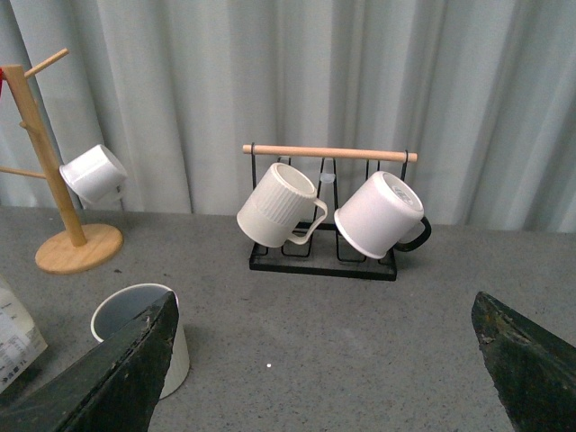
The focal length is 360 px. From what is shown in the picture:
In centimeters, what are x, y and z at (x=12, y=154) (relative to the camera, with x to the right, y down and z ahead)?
(-51.8, -12.4, 66.5)

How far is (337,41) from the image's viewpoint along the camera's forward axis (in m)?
0.541

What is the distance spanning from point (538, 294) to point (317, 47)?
490mm

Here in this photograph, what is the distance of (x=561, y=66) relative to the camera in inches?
20.96

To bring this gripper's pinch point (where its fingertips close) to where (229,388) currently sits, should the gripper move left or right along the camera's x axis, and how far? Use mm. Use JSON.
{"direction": "left", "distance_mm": 71}

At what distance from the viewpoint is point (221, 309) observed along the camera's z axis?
48.8 cm

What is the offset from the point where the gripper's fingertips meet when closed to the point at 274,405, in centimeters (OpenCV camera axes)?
(-2.2, 16.9, 26.8)

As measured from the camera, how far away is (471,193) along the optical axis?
66.8 centimetres

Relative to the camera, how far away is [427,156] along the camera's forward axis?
655 millimetres

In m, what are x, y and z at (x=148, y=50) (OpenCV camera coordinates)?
(-0.217, -0.262, 0.548)

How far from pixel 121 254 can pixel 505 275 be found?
0.619m

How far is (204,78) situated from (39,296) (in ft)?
1.355

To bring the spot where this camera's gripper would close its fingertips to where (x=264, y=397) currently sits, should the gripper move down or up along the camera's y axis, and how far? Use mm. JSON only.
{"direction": "down", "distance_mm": 164}

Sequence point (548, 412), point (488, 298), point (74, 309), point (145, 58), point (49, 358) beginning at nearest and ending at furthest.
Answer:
point (548, 412), point (488, 298), point (49, 358), point (74, 309), point (145, 58)

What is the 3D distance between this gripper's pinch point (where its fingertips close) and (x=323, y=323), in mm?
384

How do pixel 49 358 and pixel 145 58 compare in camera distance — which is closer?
pixel 49 358

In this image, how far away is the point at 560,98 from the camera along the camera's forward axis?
0.550 m

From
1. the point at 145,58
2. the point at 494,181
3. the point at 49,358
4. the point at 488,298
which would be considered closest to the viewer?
the point at 488,298

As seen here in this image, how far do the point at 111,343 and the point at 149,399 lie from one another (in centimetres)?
1.8

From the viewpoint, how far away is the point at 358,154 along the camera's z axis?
515 mm

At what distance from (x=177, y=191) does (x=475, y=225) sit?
0.596m

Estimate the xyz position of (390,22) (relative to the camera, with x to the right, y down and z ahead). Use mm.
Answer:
(153, -298, 536)

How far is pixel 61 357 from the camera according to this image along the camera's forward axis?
42.1 centimetres

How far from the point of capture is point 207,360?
417mm

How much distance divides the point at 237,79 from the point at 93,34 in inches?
9.62

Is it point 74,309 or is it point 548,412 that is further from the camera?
point 74,309

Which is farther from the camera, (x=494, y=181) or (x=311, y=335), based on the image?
(x=494, y=181)
